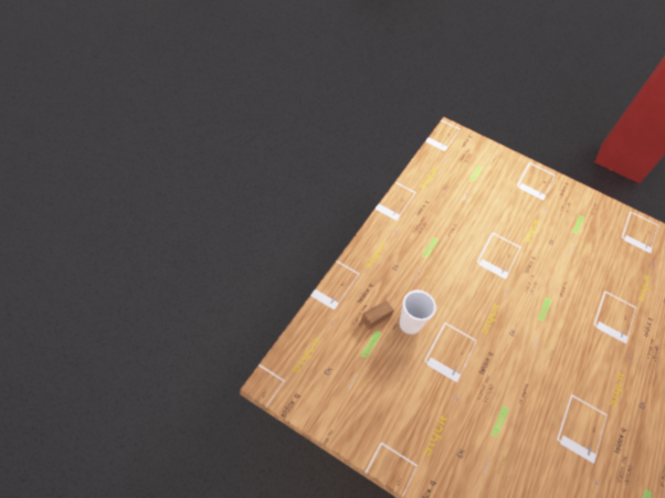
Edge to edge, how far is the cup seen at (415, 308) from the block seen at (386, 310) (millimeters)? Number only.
17

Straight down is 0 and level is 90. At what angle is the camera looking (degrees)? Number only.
34

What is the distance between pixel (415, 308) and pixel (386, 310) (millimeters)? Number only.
67

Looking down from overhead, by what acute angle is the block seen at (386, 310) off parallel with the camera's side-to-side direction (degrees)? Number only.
34

